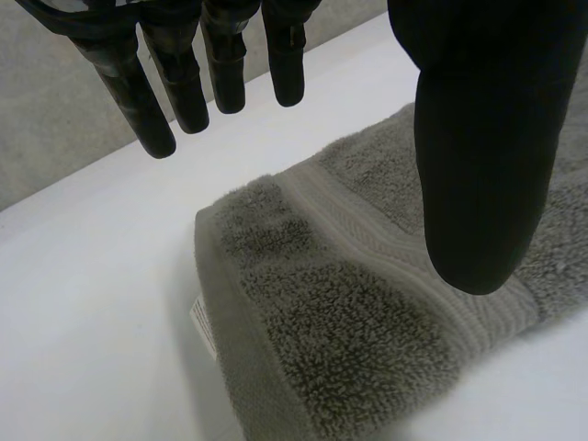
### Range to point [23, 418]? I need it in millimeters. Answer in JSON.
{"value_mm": 204}

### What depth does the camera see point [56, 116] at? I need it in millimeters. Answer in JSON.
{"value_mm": 530}

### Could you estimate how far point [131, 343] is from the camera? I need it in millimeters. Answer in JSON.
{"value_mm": 218}

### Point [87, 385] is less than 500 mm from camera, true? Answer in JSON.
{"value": true}

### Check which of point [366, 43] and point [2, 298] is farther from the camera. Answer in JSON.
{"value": "point [366, 43]"}

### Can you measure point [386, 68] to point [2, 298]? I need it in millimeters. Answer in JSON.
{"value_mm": 515}

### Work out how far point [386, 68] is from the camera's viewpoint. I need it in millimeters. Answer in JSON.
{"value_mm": 497}

